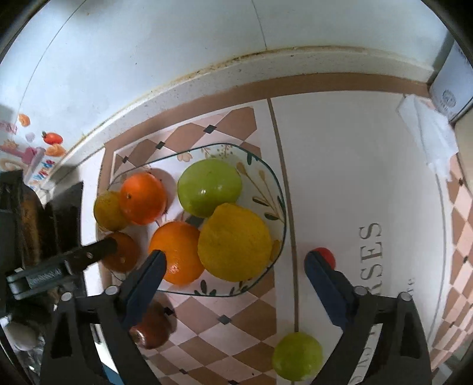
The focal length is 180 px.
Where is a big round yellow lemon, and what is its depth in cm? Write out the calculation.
Location: (233, 248)
Edges: (201, 231), (270, 257)
Apparent span = √((270 − 201)² + (257 − 231)²) = 74 px
Actual span ≈ 5.8 cm
Depth = focal length × actual span / apparent span = 180 × 5.8 / 74 = 14.1 cm
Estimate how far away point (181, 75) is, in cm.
20.1
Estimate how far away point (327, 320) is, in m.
0.15
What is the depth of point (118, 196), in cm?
20.3
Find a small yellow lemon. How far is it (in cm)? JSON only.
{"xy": [109, 215], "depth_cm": 18.9}
